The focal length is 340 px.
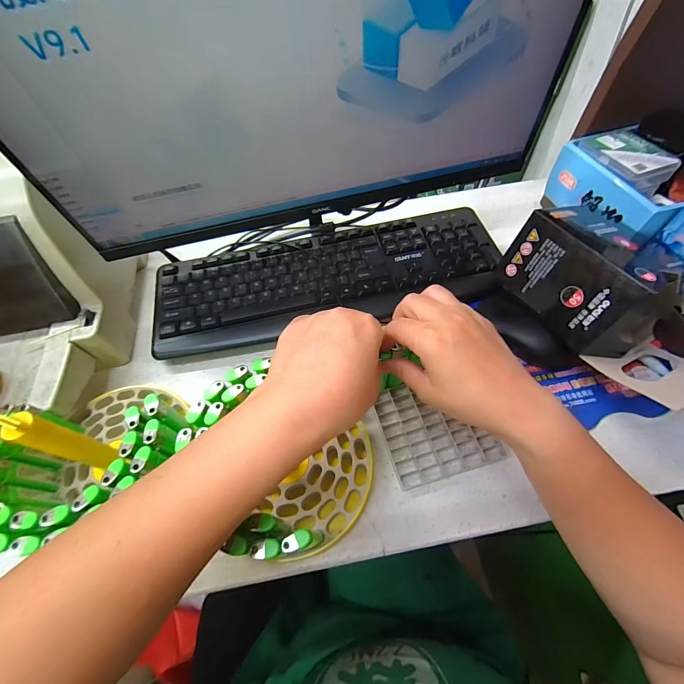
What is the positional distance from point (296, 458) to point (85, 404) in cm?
29.0

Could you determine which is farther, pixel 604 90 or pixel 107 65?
pixel 604 90

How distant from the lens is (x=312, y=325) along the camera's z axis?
219 millimetres

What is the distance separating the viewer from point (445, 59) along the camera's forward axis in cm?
28.6

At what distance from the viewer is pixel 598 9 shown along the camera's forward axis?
85.8cm

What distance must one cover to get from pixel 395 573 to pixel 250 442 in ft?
1.252

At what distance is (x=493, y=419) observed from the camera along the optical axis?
22.0 cm

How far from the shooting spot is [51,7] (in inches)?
8.45

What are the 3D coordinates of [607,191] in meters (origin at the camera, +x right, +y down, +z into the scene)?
(0.305, -0.173, 0.388)

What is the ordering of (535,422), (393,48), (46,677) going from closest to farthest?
(46,677), (535,422), (393,48)

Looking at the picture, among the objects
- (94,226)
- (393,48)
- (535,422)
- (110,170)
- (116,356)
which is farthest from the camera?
(116,356)

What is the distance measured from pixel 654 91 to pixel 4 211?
2.807 ft

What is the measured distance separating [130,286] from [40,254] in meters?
0.101

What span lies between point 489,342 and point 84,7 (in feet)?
1.131

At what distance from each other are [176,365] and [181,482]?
254 mm

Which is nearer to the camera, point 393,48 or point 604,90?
point 393,48

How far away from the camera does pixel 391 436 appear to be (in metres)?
0.342

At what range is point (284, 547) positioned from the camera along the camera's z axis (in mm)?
217

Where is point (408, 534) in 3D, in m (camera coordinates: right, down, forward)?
(0.058, 0.168, 0.293)

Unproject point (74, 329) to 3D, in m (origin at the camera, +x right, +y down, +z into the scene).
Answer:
(-0.282, -0.013, 0.356)

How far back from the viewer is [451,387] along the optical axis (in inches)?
8.91

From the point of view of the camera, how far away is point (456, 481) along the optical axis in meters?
0.315

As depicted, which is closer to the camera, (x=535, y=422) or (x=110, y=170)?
(x=535, y=422)
